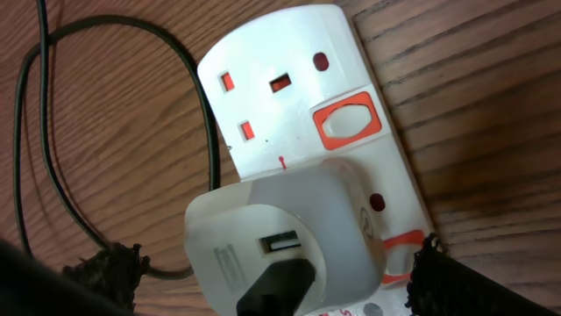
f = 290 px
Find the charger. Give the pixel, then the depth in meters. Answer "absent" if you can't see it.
<342, 219>, 0.078 meters
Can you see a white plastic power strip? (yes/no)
yes
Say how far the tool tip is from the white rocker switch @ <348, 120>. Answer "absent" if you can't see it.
About 0.055 meters from the white rocker switch @ <348, 120>.
